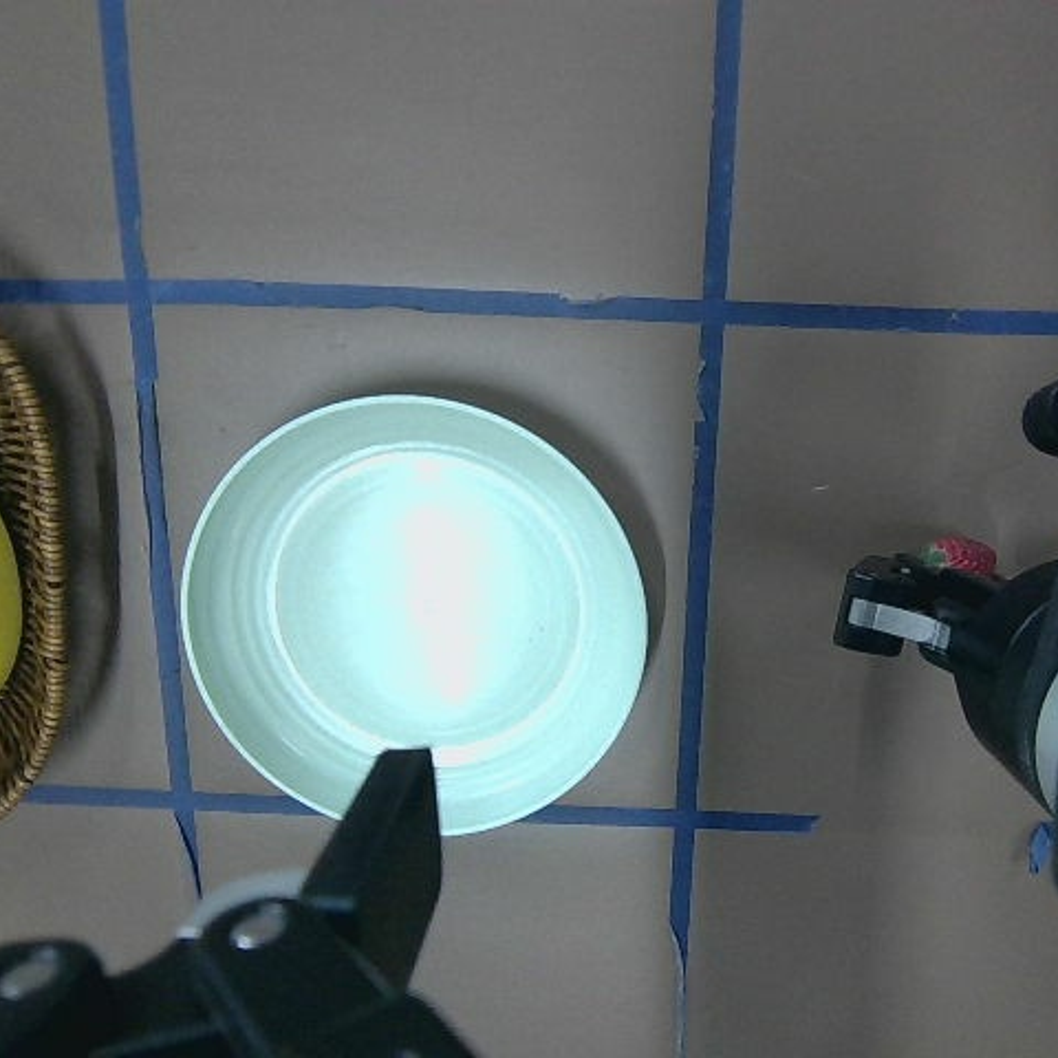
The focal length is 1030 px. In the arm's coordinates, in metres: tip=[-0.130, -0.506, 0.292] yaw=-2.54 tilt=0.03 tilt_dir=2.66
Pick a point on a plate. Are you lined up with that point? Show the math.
Plate: at (411, 578)
Going straight down, the gripper lands at: (700, 454)
Offset right in the image ≈ -0.126 m
Offset up in the image ≈ -0.052 m
Image right, in the arm's axes = (cos(yaw), sin(yaw)) = (cos(-2.54), sin(-2.54)) = (-0.824, -0.566)
Image up, in the arm's axes = (-sin(yaw), cos(yaw)) = (0.566, -0.824)
Move = offset right × image right + offset up × image up = -0.126 × (-0.824, -0.566) + (-0.052) × (0.566, -0.824) = (0.074, 0.114) m
Target = tip + move = (-0.130, -0.506) + (0.074, 0.114) = (-0.056, -0.392) m
Distance to move = √(0.074² + 0.114²) = 0.136 m
Lined up (within 0.02 m)? 0.136 ≥ 0.02, so no
